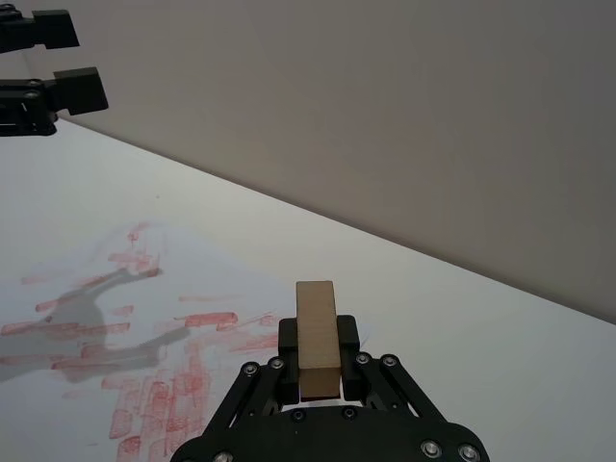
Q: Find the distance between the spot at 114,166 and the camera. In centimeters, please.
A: 53.8 cm.
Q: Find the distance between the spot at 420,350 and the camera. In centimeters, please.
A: 30.1 cm.
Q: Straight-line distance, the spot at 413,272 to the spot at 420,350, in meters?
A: 0.095 m.
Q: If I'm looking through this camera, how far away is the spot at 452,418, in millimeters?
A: 257 mm.
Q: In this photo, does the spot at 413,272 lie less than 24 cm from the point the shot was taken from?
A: No.
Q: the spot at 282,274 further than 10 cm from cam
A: Yes.
